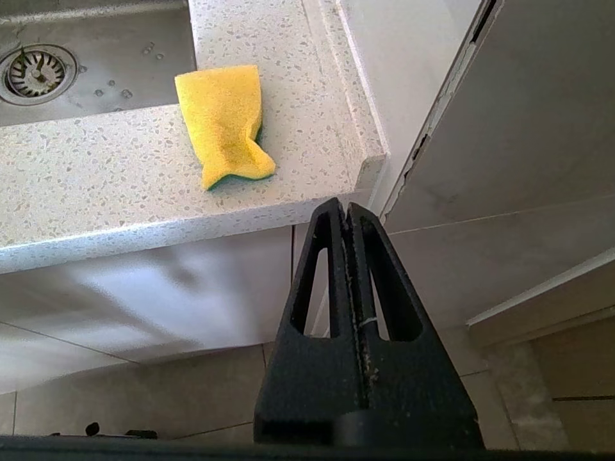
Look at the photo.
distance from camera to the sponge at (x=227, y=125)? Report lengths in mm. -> 274 millimetres.
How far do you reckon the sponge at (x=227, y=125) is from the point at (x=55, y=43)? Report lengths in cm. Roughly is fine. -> 54 centimetres.
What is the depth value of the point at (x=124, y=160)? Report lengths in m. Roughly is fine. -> 0.28 metres.
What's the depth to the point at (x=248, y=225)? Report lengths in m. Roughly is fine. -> 0.28 metres.
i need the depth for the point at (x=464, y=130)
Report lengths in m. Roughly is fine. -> 0.22 metres.
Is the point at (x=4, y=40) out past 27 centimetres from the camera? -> Yes.
